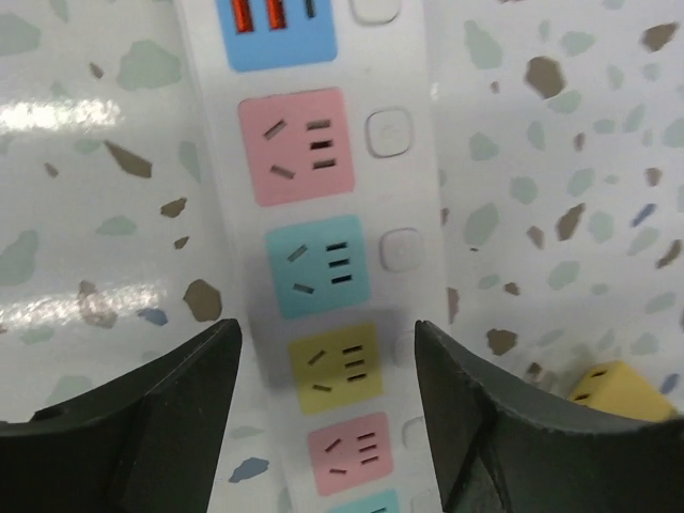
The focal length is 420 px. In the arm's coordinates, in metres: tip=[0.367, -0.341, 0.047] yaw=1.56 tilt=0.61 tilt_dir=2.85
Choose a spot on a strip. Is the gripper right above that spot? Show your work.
Strip: pixel (321, 214)
Spot straight below the gripper: (322, 320)
Error right in the image ≈ 0.000 m
Error up in the image ≈ 0.040 m
Image right, in the arm's axes = (cos(yaw), sin(yaw)) = (cos(1.56), sin(1.56)) = (0.011, 1.000)
Image up, in the arm's axes = (-sin(yaw), cos(yaw)) = (-1.000, 0.011)
Move = error right × image right + error up × image up = 0.000 × (0.011, 1.000) + 0.040 × (-1.000, 0.011) = (-0.040, 0.000) m
Goal = tip + move = (0.367, -0.341) + (-0.040, 0.000) = (0.327, -0.341) m
Distance to move = √((-0.040)² + 0.000²) = 0.040 m
Lined up (within 0.02 m)? 0.040 ≥ 0.02, so no
